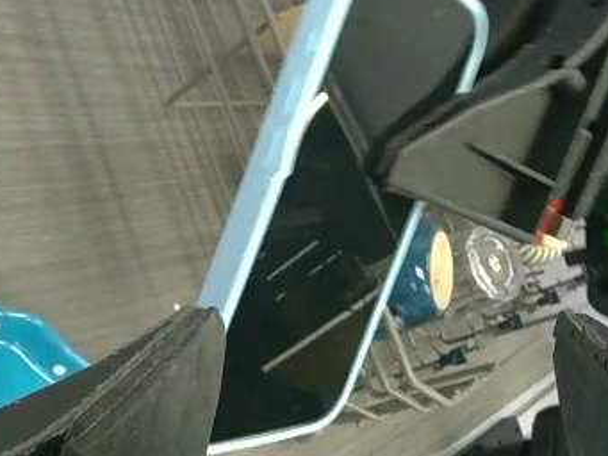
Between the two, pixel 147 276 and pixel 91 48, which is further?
pixel 91 48

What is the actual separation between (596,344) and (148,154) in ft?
1.48

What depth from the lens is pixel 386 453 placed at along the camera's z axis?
1.930 feet

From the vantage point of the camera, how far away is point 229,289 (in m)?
0.19

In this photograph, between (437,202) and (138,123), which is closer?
(437,202)

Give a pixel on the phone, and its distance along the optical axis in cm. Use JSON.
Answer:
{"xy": [348, 195], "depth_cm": 20.6}

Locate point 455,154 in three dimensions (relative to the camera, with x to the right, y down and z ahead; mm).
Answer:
(50, -24, 226)

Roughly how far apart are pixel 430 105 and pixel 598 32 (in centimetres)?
7.2

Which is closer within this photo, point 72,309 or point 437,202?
point 437,202

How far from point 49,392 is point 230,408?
107 mm

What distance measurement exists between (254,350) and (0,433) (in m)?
0.12

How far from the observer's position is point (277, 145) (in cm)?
18.1

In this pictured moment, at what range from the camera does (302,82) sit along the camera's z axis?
17.9 centimetres

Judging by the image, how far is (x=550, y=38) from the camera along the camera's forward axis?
243 millimetres

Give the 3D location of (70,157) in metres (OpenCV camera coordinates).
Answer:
(-0.151, -0.046, 0.484)

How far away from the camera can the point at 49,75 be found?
1.623 ft

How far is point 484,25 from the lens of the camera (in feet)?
0.73

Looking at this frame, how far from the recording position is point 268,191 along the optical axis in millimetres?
181
